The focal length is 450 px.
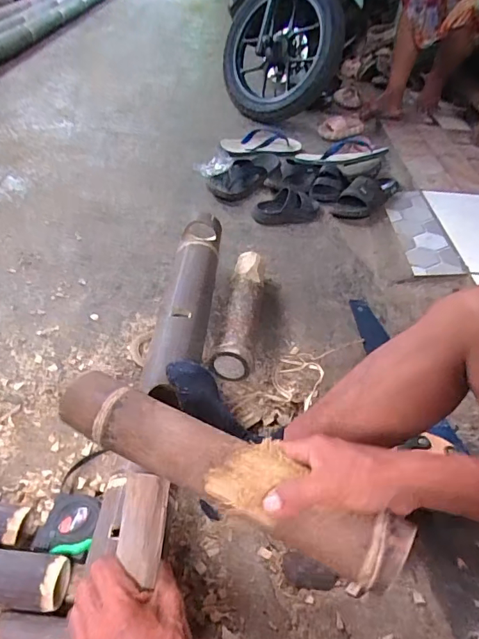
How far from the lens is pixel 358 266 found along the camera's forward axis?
42.54 inches

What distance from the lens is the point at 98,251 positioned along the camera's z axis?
1.089m

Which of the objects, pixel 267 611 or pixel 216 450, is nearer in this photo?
pixel 216 450

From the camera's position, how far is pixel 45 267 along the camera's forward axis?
1.001 meters

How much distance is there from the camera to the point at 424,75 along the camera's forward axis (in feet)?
5.432

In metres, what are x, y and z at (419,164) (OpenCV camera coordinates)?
(0.556, -0.479, 1.396)

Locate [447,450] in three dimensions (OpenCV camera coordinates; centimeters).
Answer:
(32.2, 20.3, 69.9)

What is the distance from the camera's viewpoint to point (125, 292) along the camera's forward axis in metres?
0.971

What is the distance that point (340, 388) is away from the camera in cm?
54.8

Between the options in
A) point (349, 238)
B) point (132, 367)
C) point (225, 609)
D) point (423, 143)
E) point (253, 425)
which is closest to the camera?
point (225, 609)

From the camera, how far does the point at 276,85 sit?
163.9 centimetres

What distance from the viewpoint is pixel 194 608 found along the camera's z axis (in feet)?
1.774

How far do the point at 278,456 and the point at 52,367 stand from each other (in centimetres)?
51.8

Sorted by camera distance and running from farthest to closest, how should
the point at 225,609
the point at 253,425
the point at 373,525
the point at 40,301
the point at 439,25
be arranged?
the point at 439,25
the point at 40,301
the point at 253,425
the point at 225,609
the point at 373,525

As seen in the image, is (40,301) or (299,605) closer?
(299,605)

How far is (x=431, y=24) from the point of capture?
1343 millimetres

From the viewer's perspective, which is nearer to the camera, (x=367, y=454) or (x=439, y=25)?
(x=367, y=454)

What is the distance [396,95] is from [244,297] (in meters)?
1.235

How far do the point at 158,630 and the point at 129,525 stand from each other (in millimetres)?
86

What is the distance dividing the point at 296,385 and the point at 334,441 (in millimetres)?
390

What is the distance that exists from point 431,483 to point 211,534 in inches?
13.66

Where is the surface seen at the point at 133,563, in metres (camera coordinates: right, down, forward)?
(-0.096, 0.220, 0.407)

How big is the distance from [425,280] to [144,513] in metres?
0.832
